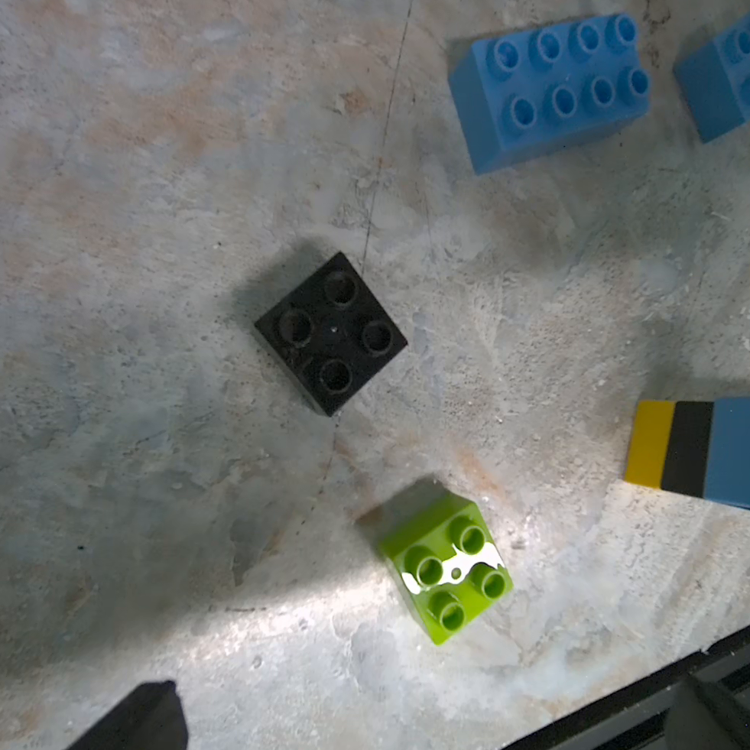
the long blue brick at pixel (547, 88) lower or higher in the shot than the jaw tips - higher
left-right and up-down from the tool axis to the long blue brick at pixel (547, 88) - 4.0 cm to the right and 10.1 cm up
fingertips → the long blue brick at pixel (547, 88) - 17.0 cm
